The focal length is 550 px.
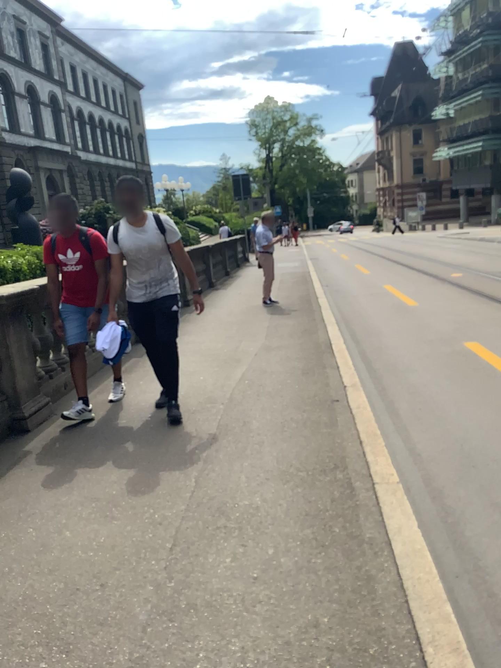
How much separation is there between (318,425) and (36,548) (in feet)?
6.57

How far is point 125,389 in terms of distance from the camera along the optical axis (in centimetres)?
498

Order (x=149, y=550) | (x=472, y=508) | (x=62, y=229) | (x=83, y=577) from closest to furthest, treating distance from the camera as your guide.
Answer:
1. (x=83, y=577)
2. (x=149, y=550)
3. (x=472, y=508)
4. (x=62, y=229)

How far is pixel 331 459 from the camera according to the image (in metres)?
3.35

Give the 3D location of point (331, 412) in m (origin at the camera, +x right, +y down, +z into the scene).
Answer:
(0.61, 0.64, 4.12)

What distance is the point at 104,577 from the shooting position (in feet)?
7.75

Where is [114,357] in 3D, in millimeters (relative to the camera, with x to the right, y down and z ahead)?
(-1032, 236, 4219)

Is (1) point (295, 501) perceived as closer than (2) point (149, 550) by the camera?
No

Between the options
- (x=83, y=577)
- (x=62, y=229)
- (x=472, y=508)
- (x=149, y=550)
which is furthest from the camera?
(x=62, y=229)

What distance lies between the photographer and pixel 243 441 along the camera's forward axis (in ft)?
12.3

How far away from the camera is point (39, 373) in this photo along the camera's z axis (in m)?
4.34

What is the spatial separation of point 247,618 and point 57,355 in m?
3.00

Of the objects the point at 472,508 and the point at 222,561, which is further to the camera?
the point at 472,508

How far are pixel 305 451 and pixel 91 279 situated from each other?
2161 mm

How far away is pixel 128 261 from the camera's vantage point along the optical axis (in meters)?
4.25

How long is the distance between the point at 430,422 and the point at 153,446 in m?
2.00

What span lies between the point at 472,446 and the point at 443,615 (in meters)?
1.74

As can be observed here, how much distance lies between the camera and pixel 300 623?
78.6 inches

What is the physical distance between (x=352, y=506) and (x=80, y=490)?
1.53m

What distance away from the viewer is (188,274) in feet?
14.0

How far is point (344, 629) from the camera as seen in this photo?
76.6 inches

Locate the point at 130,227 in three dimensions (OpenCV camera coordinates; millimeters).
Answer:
(-906, -760, 4195)
